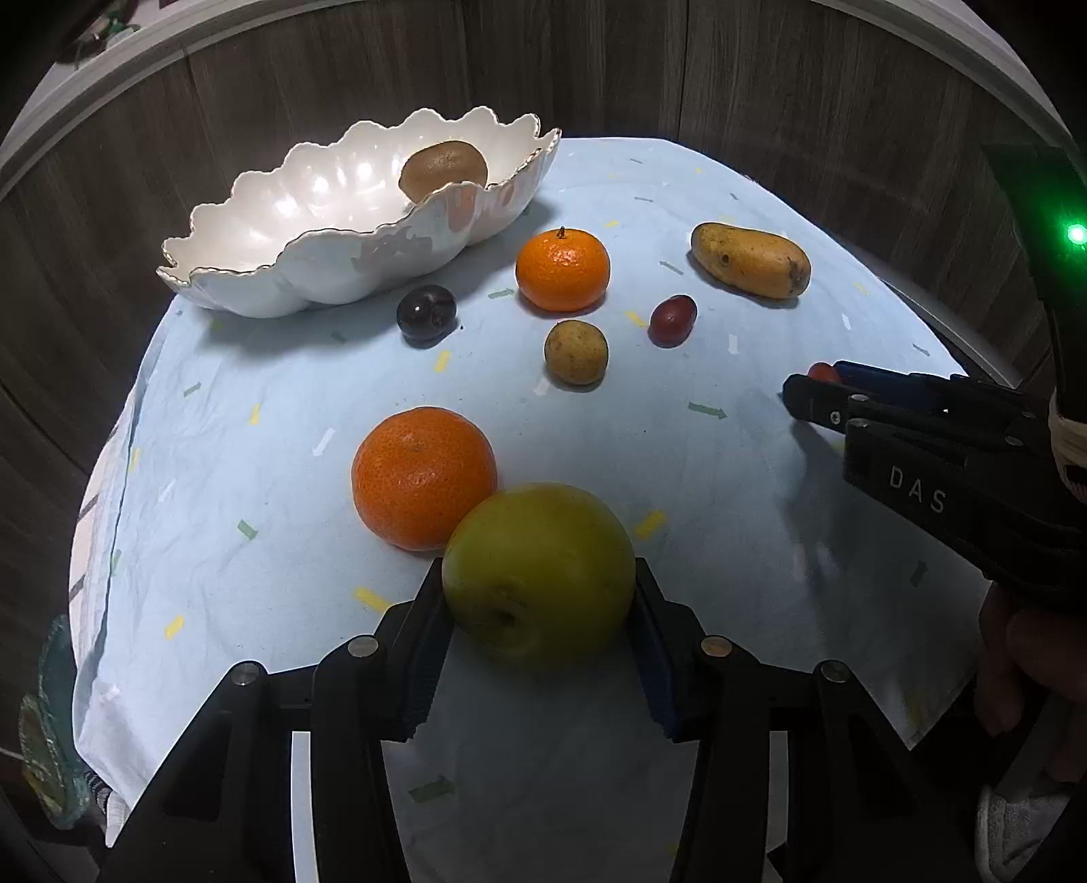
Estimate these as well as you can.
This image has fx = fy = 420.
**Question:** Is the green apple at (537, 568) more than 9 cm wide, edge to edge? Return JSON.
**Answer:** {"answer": false}

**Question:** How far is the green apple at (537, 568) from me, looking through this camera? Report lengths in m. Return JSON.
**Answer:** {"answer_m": 0.08}

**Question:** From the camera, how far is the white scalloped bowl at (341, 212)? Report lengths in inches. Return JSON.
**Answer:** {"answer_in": 11}

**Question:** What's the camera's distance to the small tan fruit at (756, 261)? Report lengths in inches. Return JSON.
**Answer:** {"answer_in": 7}

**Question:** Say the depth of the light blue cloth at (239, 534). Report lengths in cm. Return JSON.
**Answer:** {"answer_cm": 13}

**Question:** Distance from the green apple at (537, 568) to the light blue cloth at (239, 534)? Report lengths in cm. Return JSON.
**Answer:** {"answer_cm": 13}

